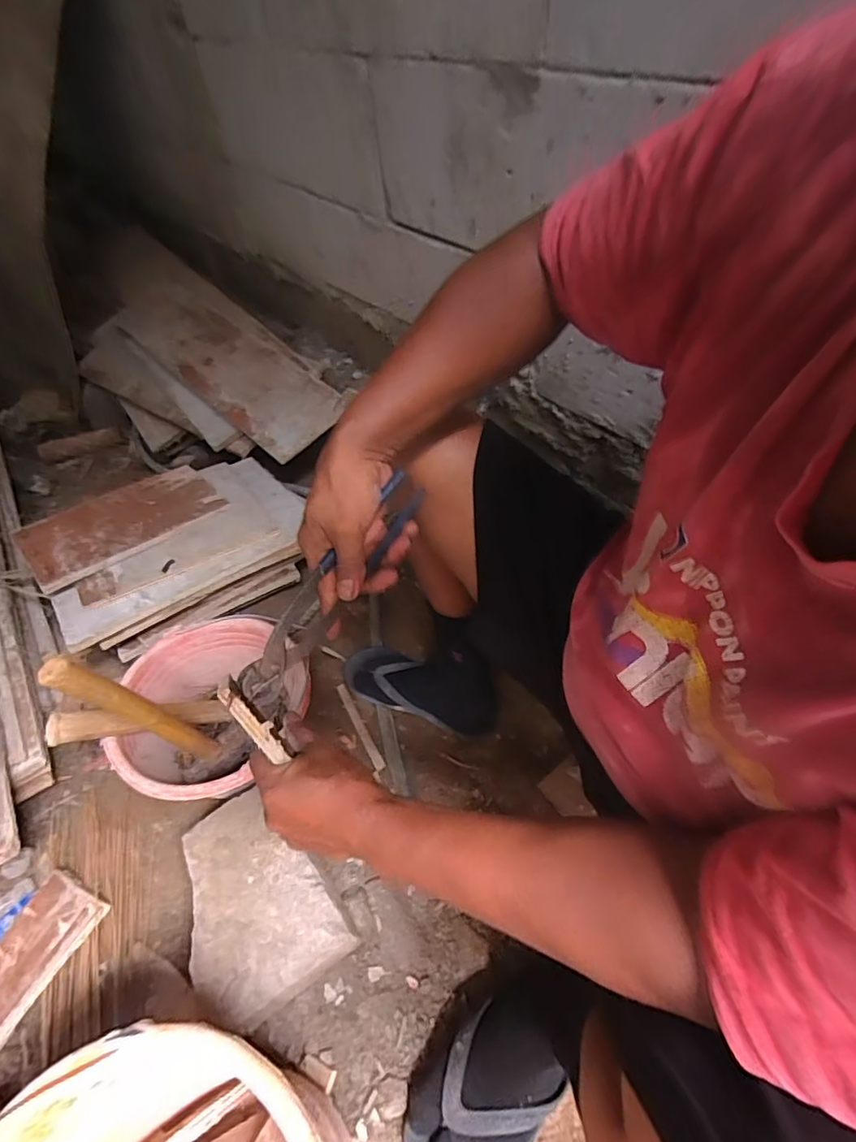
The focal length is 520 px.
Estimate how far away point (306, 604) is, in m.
0.409
